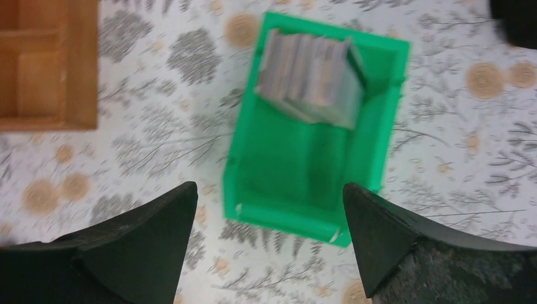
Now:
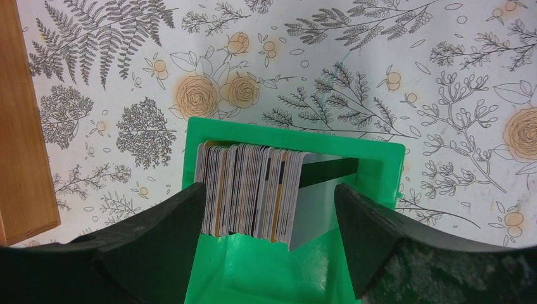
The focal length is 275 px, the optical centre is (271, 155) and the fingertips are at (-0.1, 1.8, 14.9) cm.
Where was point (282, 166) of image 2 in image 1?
[329, 49]
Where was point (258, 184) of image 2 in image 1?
[310, 61]
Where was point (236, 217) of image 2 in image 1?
[291, 84]
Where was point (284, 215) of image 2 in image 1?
[329, 85]
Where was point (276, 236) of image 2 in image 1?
[321, 99]
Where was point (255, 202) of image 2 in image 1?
[307, 74]
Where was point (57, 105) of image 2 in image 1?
[117, 26]
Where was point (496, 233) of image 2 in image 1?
[461, 152]
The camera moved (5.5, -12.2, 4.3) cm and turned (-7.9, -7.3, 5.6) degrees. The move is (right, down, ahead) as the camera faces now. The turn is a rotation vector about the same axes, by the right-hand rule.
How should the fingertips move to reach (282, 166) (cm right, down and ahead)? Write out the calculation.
Same point in image 1: (329, 49)
Lens distortion: small
Without the rotation = (329, 49) rotated by (7.9, 7.3, -5.6) degrees = (358, -10)
Disparity in y = -10 - 166 = -176 px
Pixels from centre = -10 - 155 = -165 px
Depth = (focal length · move down - pixels from centre · move ahead) / disparity = (275 · (-12.2) - (-165) · 4.3) / (-176) = (-3355 - (-709.5)) / (-176) = -2645.5 / (-176) = 15.0 cm
Right of the camera = (x - centre x) · depth / focal length = (282 - 271) · 15.0 / 275 = 0.6 cm
Down from the camera = (y - centre y) · depth / focal length = (166 - 155) · 15.0 / 275 = 0.6 cm
From the fingertips = (right, down, depth) - fingertips = (0.6, 0.6, 15.0) - (-0.1, 1.8, 14.9) = (0.7, -1.2, 0.1) cm
Would the fingertips close on that exact spot? maybe
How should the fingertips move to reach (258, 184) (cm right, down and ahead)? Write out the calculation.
Same point in image 1: (310, 61)
Lens distortion: small
Without the rotation = (310, 61) rotated by (7.9, 7.3, -5.6) degrees = (338, 8)
Disparity in y = 8 - 184 = -176 px
Pixels from centre = 8 - 155 = -147 px
Depth = (focal length · move down - pixels from centre · move ahead) / disparity = (275 · (-12.2) - (-147) · 4.3) / (-176) = (-3355 - (-632.1)) / (-176) = -2722.9 / (-176) = 15.5 cm
Right of the camera = (x - centre x) · depth / focal length = (258 - 271) · 15.5 / 275 = -0.7 cm
Down from the camera = (y - centre y) · depth / focal length = (184 - 155) · 15.5 / 275 = 1.6 cm
From the fingertips = (right, down, depth) - fingertips = (-0.7, 1.6, 15.5) - (-0.1, 1.8, 14.9) = (-0.6, -0.2, 0.6) cm
Would the fingertips close on that exact spot? yes
